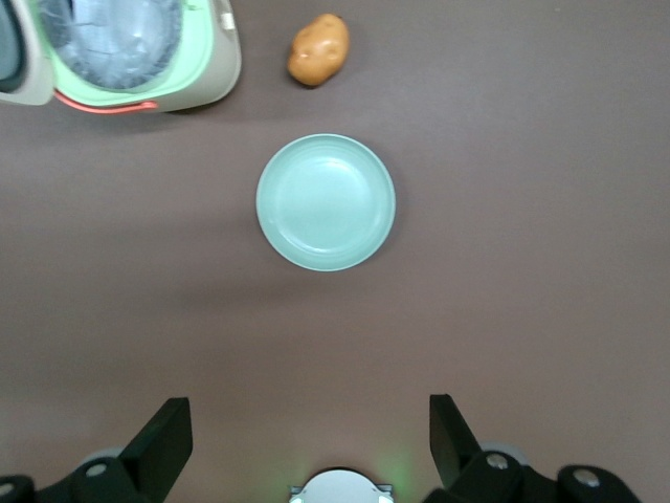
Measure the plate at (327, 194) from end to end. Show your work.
Actual span ≈ 20.1 cm
Endpoints: (257, 202), (395, 202)
Span in the image = 395 - 257 = 138 px
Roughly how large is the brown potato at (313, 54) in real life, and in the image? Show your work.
Actual span ≈ 9.1 cm
Endpoints: (293, 76), (344, 24)
Span in the image = √((344 - 293)² + (76 - 24)²) = 73 px
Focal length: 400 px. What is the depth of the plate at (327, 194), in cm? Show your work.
Depth = focal length × actual span / span in the image = 400 × 20.1 / 138 = 58.3 cm
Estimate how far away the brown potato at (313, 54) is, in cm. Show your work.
Depth = focal length × actual span / span in the image = 400 × 9.1 / 73 = 49.9 cm
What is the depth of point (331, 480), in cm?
70.3
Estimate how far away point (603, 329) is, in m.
0.64
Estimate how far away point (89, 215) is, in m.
0.62
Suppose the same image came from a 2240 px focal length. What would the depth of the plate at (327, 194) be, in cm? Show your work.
Depth = focal length × actual span / span in the image = 2240 × 20.1 / 138 = 326.3 cm
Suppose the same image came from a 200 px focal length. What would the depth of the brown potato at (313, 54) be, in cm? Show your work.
Depth = focal length × actual span / span in the image = 200 × 9.1 / 73 = 24.9 cm
